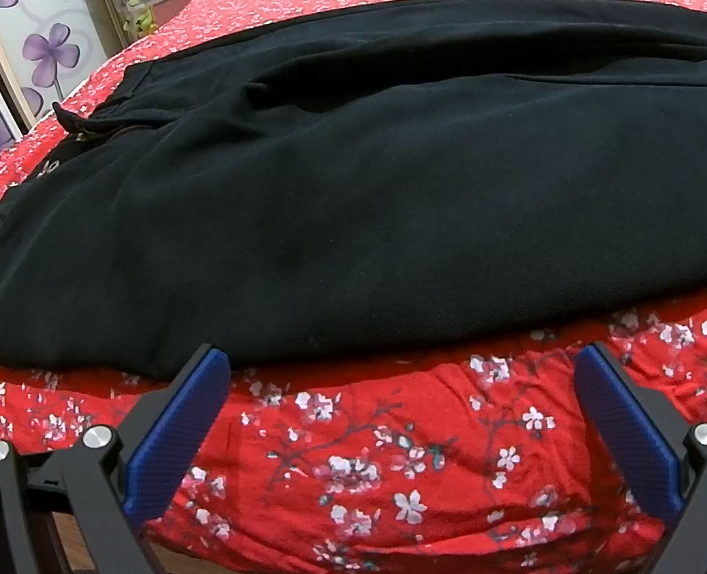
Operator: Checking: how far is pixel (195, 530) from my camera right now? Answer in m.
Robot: around 0.113 metres
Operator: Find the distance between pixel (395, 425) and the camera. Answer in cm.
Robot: around 11.9 centimetres
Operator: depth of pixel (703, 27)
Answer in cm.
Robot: around 24.2 centimetres
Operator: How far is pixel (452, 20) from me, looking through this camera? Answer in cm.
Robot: around 30.7 centimetres
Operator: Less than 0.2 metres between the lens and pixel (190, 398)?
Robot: yes
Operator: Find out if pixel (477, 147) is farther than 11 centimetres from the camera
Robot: yes
